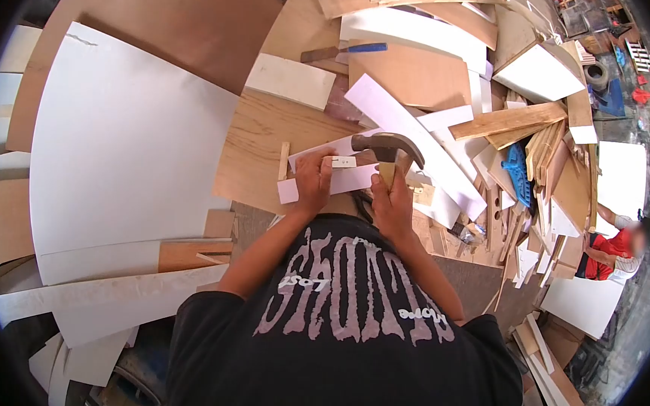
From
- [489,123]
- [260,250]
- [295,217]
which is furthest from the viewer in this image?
[489,123]

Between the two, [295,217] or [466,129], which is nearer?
[295,217]

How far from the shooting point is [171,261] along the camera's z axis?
3.255 feet

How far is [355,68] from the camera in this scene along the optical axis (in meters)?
0.56

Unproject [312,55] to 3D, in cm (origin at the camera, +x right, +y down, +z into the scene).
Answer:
(-3.8, -41.3, 55.6)

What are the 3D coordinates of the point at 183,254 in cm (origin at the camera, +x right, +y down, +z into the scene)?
(-78.0, 29.1, 108.7)

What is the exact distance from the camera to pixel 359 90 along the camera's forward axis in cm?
52.3

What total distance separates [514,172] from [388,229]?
0.56m

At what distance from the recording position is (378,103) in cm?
53.6

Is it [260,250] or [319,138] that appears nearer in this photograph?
[260,250]

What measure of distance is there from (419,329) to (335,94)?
1.857ft

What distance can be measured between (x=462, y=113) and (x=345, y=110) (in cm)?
35.6

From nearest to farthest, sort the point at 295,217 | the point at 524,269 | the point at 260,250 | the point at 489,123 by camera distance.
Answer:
the point at 260,250 → the point at 295,217 → the point at 489,123 → the point at 524,269

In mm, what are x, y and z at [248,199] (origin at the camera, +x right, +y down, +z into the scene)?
(-211, -9, 620)

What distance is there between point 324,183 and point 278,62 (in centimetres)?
39.4

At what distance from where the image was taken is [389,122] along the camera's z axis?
22.09 inches

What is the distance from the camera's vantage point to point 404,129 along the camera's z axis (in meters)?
0.57

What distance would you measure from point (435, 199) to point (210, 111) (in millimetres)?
1114

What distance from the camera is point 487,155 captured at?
0.61 metres

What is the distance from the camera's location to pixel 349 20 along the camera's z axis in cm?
53.4

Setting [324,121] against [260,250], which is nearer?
[260,250]

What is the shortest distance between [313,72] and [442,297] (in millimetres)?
639

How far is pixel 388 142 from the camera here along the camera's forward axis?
0.35m
